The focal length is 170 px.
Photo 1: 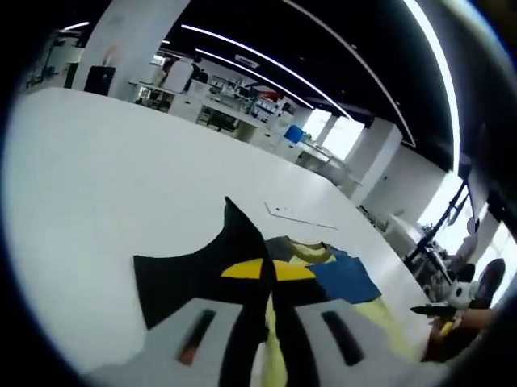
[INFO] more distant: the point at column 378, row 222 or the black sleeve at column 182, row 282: point at column 378, row 222
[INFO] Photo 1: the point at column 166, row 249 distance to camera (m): 0.2
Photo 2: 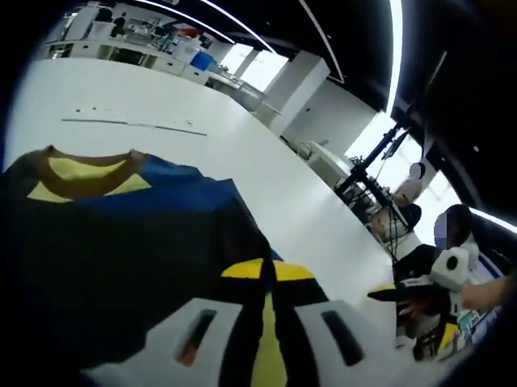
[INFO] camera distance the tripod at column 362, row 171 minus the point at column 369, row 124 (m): -3.2
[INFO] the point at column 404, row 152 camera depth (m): 3.4
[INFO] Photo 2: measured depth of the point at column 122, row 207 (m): 0.1
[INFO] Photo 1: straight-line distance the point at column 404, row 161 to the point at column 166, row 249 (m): 6.0
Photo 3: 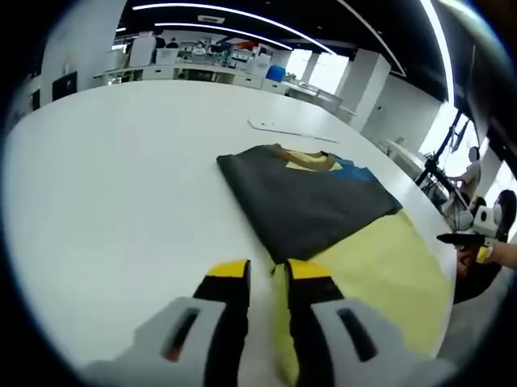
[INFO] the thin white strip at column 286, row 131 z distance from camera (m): 0.4
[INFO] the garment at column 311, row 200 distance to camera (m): 0.2
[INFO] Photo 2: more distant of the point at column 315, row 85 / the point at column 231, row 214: point at column 315, row 85
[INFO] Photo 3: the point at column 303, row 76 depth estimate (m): 5.7
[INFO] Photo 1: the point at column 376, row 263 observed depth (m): 0.5
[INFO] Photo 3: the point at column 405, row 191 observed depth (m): 0.4
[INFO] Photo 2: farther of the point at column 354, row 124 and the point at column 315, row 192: point at column 354, row 124
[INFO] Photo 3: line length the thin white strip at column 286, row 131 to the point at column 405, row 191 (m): 0.4
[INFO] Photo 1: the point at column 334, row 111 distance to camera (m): 6.1
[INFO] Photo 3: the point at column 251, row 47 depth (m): 5.1
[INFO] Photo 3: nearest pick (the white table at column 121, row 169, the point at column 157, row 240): point at column 157, row 240
